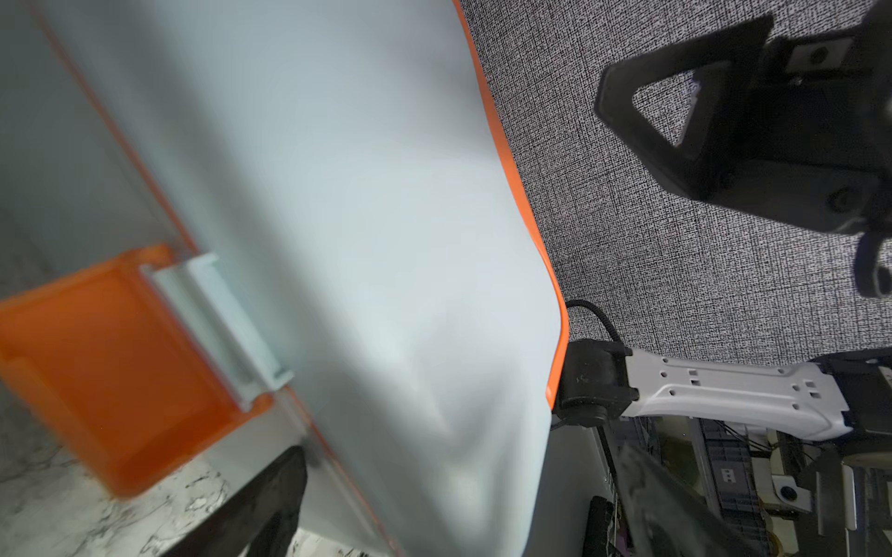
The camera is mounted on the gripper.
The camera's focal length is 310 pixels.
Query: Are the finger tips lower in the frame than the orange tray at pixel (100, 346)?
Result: Yes.
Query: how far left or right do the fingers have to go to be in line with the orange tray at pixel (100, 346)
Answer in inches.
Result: Centering the tool tip on the orange tray at pixel (100, 346) calls for a sideways translation of 2.8 in to the left.
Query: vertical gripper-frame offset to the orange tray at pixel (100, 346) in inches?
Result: According to the wrist camera, the orange tray at pixel (100, 346) sits relative to the claw's center line at 1.9 in up.
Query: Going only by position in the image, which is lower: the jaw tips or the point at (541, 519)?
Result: In the image, the point at (541, 519) appears lower than the jaw tips.
